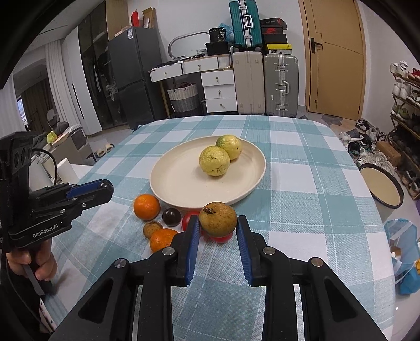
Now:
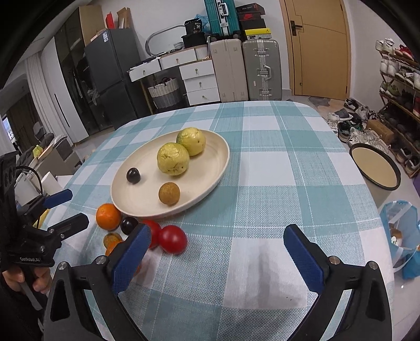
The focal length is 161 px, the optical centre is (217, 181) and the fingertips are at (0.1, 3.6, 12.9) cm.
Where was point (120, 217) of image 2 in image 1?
[159, 207]
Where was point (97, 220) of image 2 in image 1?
[135, 209]
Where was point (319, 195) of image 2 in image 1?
[335, 202]
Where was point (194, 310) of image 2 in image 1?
[236, 292]
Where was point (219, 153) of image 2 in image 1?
[253, 160]
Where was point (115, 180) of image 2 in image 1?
[153, 173]
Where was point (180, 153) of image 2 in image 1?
[224, 156]
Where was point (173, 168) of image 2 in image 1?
[217, 169]
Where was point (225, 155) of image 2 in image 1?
[260, 163]
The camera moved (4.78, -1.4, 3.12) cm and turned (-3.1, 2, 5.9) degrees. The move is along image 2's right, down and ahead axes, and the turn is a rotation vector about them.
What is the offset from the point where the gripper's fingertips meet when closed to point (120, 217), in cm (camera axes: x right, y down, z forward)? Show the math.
Match in image 1: (159, 207)
Lens distortion: too large to triangulate
Estimated depth ≈ 19.5 cm
Right of the camera ≈ -13.7 cm
Down from the camera ≈ 5.1 cm
From the fingertips = (right, down, depth) - fingertips = (-13.7, 5.1, 19.5) - (0.1, 3.6, 12.9) = (-13.8, 1.5, 6.6) cm
Between the fingers? no
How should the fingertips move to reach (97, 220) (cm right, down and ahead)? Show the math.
Match in image 1: (135, 209)
Lens distortion: too large to triangulate
Estimated depth ≈ 17.3 cm
Right of the camera ≈ -16.6 cm
Down from the camera ≈ 5.5 cm
From the fingertips = (right, down, depth) - fingertips = (-16.6, 5.5, 17.3) - (0.1, 3.6, 12.9) = (-16.7, 1.9, 4.4) cm
Between the fingers? no
